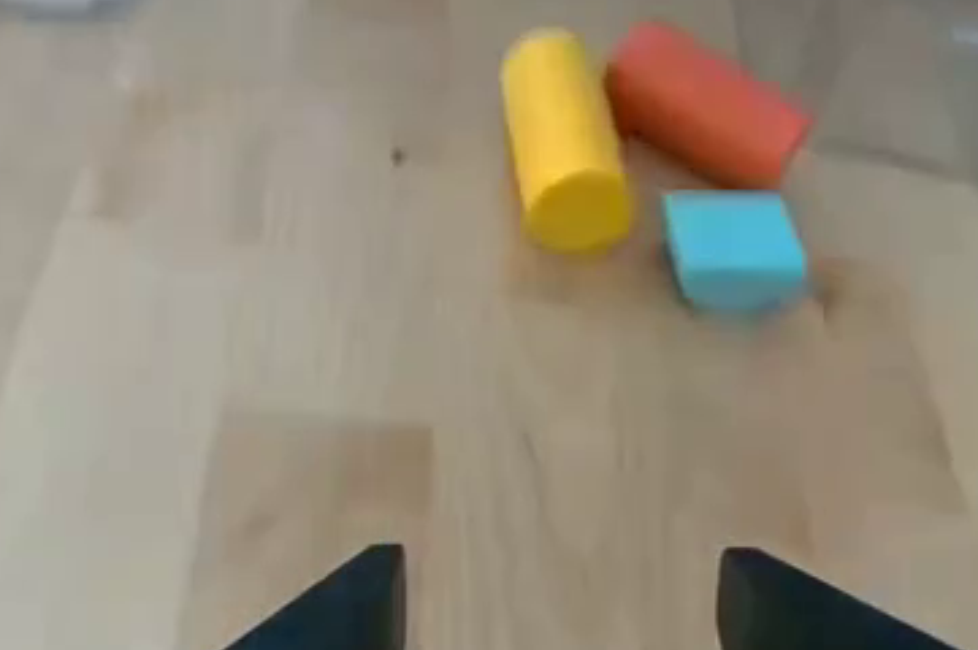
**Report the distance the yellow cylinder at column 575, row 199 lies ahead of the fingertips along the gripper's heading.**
Looks like 5.5 inches.

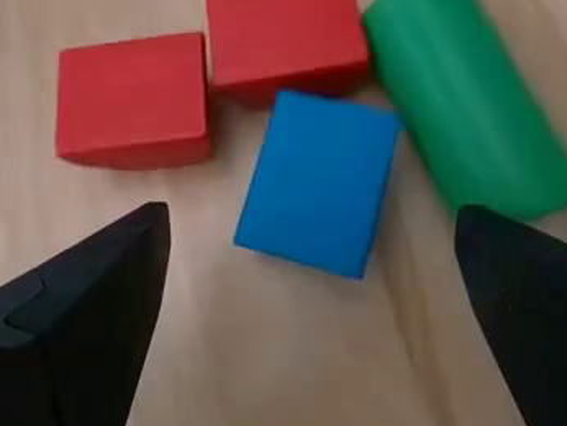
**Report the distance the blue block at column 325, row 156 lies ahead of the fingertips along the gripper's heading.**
Looks like 0.6 inches.

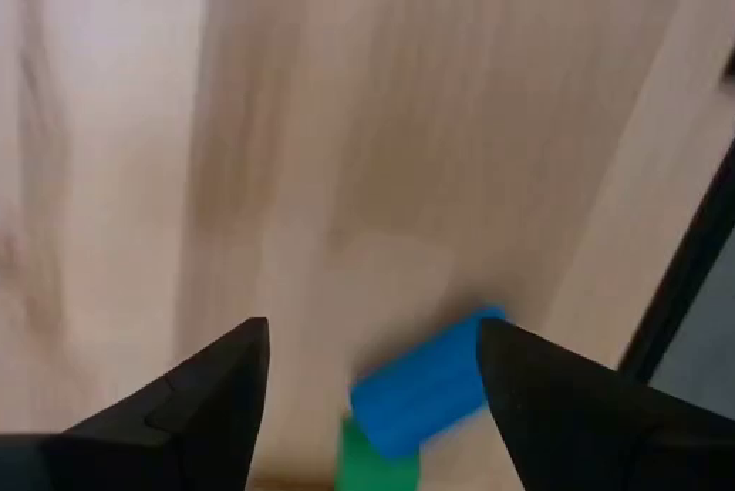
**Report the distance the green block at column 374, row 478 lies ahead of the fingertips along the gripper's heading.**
Looks like 1.7 inches.

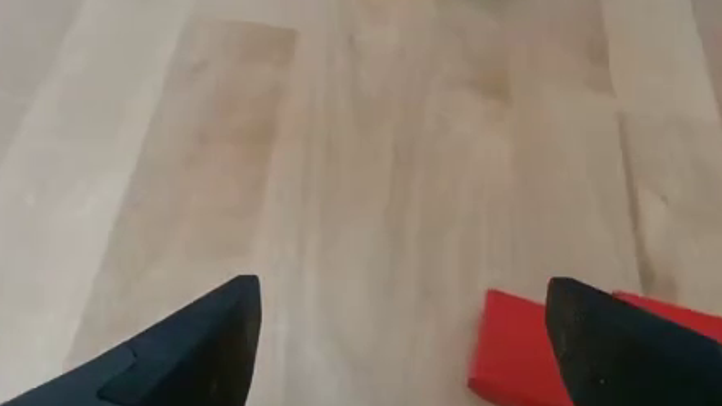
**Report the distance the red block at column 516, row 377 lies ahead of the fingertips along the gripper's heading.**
Looks like 1.2 inches.

